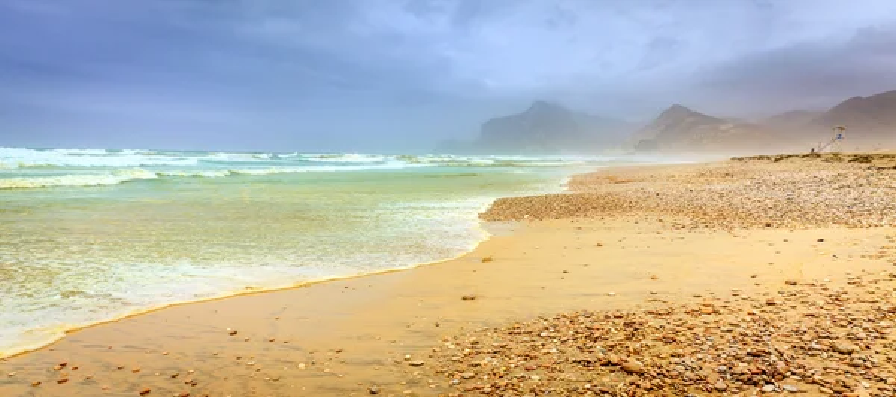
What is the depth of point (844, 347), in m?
3.60
